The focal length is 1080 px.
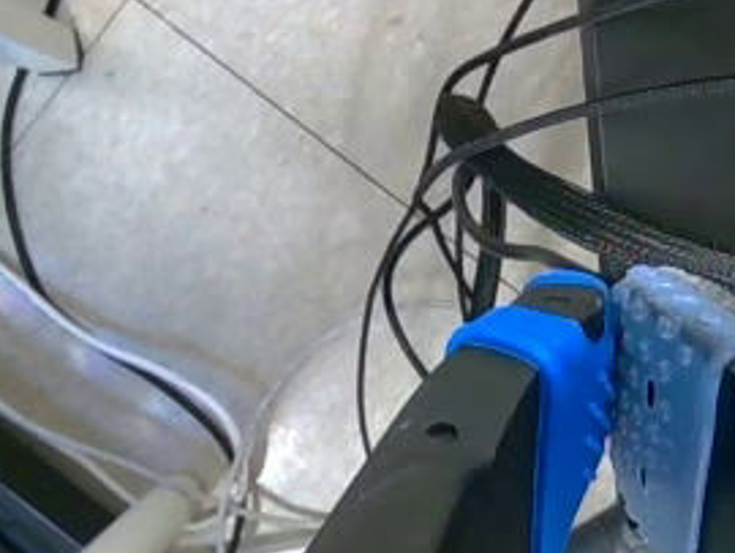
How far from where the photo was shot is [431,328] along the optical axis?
82.3cm

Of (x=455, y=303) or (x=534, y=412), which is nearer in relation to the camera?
(x=534, y=412)

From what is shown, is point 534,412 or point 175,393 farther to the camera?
point 175,393

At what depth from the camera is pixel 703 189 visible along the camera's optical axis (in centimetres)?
33.2

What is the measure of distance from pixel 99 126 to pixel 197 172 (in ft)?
0.266

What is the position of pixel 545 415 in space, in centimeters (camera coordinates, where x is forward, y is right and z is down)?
(10.1, 1.7, 1.3)

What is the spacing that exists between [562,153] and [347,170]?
181mm

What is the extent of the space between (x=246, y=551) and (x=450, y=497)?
2.586 ft

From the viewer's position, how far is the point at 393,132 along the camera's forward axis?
0.821 metres

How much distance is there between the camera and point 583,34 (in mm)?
340

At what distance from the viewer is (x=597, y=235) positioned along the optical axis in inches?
12.94

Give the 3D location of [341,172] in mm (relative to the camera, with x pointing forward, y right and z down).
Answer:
(828, -17, -79)

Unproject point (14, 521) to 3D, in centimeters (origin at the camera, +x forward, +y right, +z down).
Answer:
(78.9, -24.3, 17.2)

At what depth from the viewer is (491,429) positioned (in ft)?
0.289

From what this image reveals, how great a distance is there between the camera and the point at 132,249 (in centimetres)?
85.0

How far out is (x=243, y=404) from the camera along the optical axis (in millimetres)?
851

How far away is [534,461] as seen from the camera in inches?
3.93

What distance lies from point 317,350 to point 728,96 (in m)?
0.543

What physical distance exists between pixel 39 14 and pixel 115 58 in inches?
2.93

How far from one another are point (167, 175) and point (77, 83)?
9.6 cm
